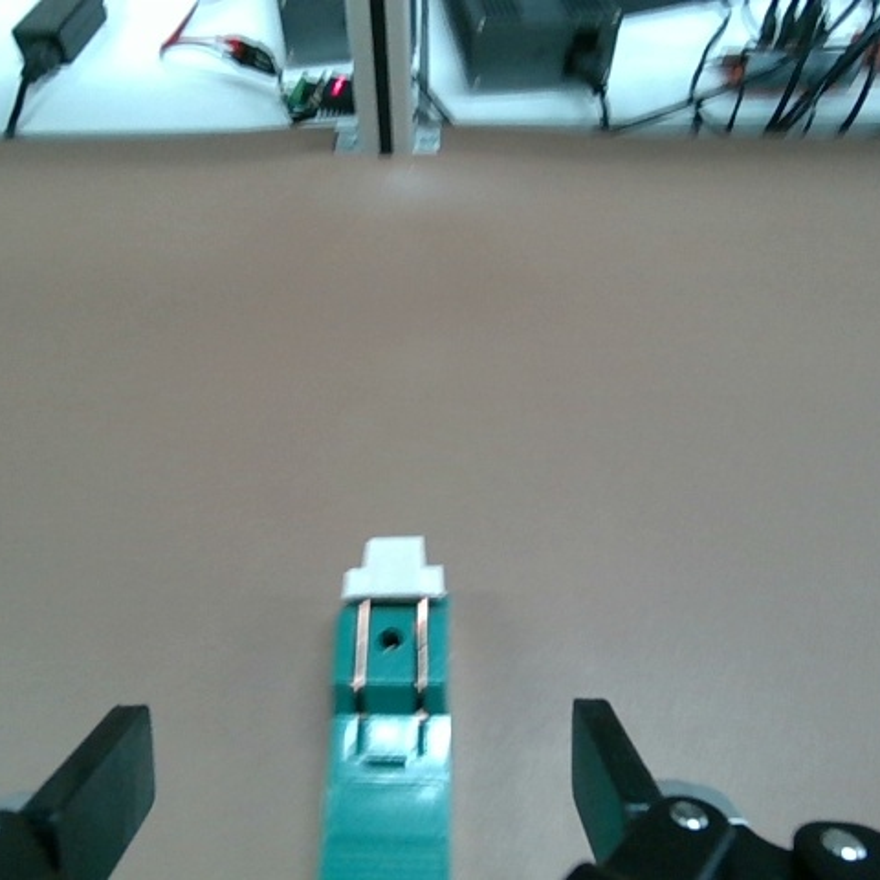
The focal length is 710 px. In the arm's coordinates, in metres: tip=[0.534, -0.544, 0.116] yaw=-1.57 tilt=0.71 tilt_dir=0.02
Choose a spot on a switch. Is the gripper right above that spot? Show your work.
Switch: at (389, 732)
Where the gripper would land: (388, 791)
Error right in the image ~ 0.000 m
Error up in the image ~ 0.019 m
Image right, in the arm's axes = (cos(yaw), sin(yaw)) = (cos(-1.57), sin(-1.57)) = (0.001, -1.000)
Image up, in the arm's axes = (-sin(yaw), cos(yaw)) = (1.000, 0.001)
Move = error right * image right + error up * image up = 0.000 * (0.001, -1.000) + 0.019 * (1.000, 0.001) = (0.019, 0.000) m
Target = tip + move = (0.534, -0.544) + (0.019, 0.000) = (0.553, -0.544) m
Distance to move = sqrt(0.019**2 + 0.000**2) = 0.019 m
Lined up (within 0.02 m)? 0.019 < 0.02, so yes
